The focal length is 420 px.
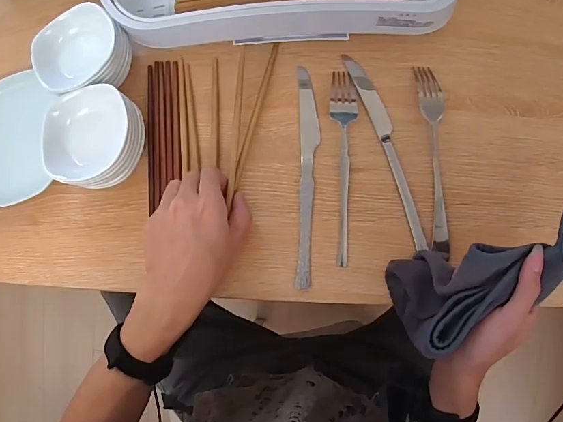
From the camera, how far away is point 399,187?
1.334ft

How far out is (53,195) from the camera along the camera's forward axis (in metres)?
0.440

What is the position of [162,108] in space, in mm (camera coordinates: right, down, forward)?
(-127, -115, 441)

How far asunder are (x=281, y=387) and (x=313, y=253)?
0.545 ft

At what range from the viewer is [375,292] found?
0.396m

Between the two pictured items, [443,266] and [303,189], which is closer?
[443,266]

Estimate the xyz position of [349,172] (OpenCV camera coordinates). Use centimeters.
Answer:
(6.8, -3.9, 41.1)

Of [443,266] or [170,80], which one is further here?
[170,80]

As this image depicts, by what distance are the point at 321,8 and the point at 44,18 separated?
1.355 feet

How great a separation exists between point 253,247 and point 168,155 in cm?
13.3

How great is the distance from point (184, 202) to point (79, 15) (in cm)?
25.5

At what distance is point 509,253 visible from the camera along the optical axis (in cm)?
30.1

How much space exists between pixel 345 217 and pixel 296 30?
0.639 ft

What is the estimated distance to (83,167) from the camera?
0.380 m

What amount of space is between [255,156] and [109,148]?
14.5cm

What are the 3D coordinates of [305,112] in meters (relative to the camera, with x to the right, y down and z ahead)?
(0.028, -0.101, 0.426)

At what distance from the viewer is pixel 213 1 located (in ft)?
1.327

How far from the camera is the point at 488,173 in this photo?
0.402m

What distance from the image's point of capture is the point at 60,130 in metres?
0.388

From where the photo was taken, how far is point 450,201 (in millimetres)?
402
